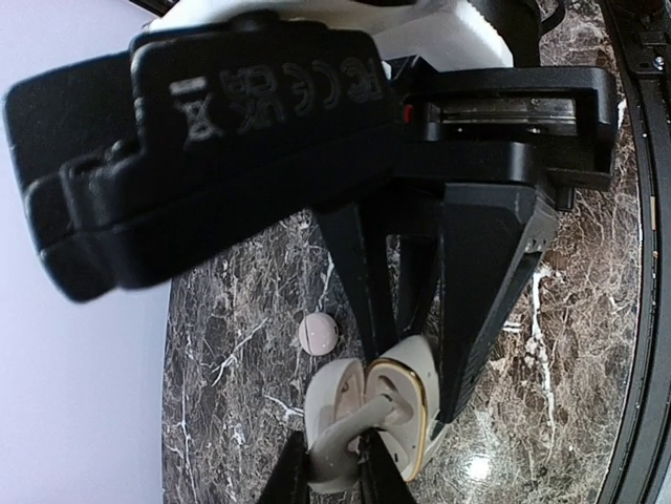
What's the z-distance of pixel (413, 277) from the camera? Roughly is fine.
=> From the lens, pixel (413, 277) is about 13 centimeters away.
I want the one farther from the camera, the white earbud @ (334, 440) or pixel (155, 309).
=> Seen from the camera, of the white earbud @ (334, 440) and pixel (155, 309) the further one is pixel (155, 309).
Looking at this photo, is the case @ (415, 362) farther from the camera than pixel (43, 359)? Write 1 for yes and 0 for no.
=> 0
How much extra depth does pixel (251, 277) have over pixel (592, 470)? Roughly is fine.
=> The depth gap between pixel (592, 470) and the farther pixel (251, 277) is 29 centimeters.
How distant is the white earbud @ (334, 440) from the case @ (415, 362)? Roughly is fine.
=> A string stretched from the case @ (415, 362) to the white earbud @ (334, 440) would measure 3 centimeters.
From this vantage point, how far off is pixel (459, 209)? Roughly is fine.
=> The distance between the lens and pixel (459, 209) is 8 centimeters.
